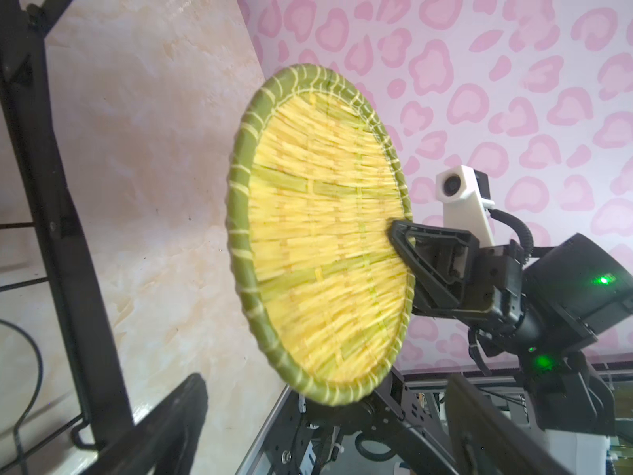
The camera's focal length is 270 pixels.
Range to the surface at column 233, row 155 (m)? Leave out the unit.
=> 0.099
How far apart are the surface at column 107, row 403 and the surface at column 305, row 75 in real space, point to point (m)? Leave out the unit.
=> 0.226
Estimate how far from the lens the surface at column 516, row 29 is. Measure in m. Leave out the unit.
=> 0.445
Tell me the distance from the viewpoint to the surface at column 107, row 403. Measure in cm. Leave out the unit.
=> 17.7
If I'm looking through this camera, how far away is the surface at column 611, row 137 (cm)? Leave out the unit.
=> 44.0
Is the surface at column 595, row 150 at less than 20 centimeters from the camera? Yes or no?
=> no
